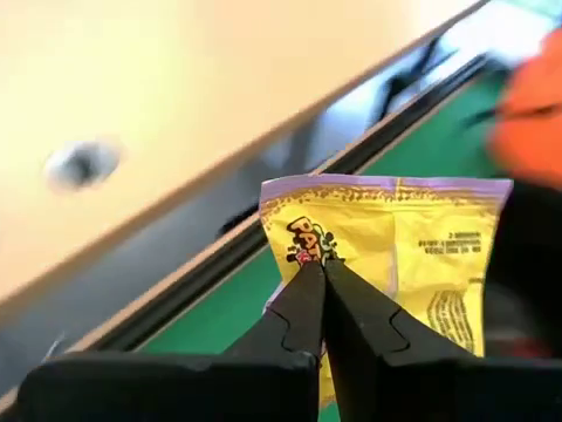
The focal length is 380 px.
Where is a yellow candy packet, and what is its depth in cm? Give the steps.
Position in the image: (406, 227)
Edge pixels: (264, 229), (484, 266)
Size in pixels = √((484 - 264)² + (266 - 229)²) = 223 px
True size ≈ 7.6 cm
Distance from the camera = focal length · true size / size in pixels = 380 · 7.6 / 223 = 13.0 cm
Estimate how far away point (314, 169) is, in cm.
46.2
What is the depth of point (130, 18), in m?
0.600
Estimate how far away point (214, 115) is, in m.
0.473
